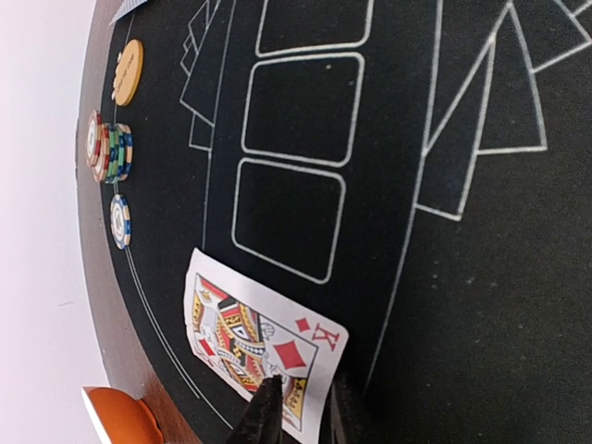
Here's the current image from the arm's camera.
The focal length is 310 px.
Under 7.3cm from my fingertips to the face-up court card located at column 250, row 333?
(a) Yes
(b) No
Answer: a
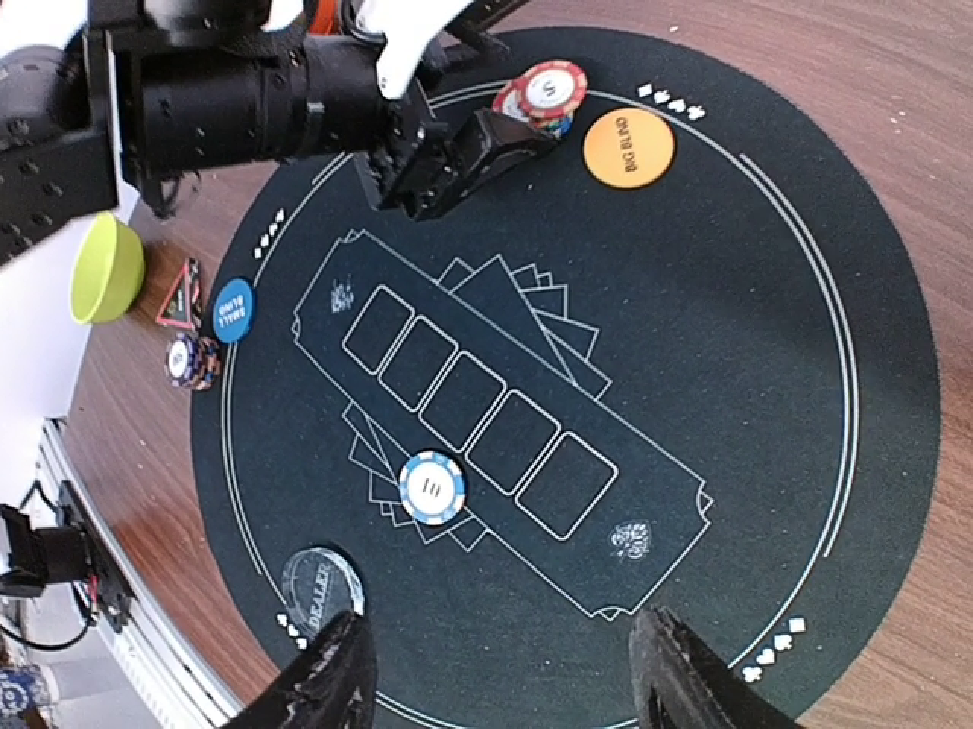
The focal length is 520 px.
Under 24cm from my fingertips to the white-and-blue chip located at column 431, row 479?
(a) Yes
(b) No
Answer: a
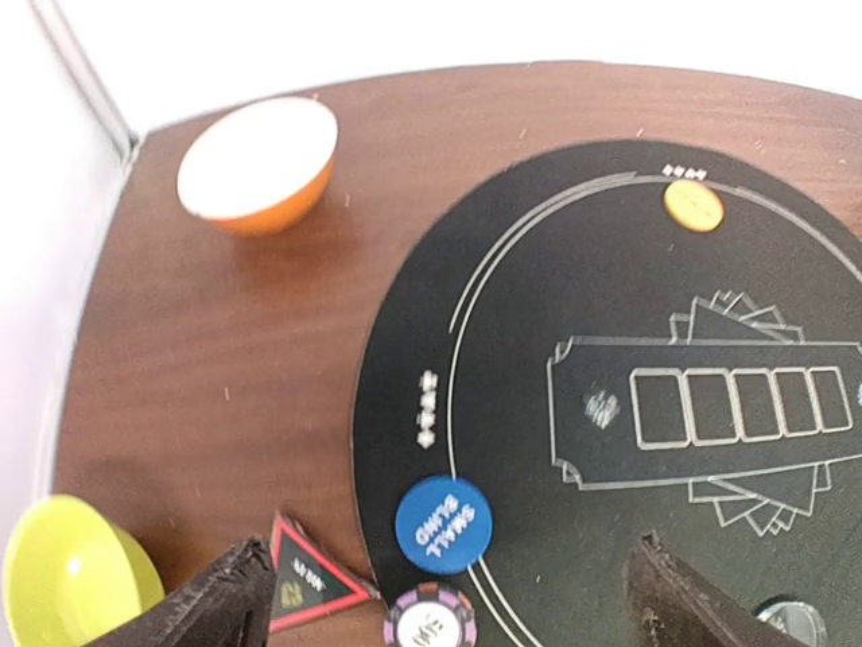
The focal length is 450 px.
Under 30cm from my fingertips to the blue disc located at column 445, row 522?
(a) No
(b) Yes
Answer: b
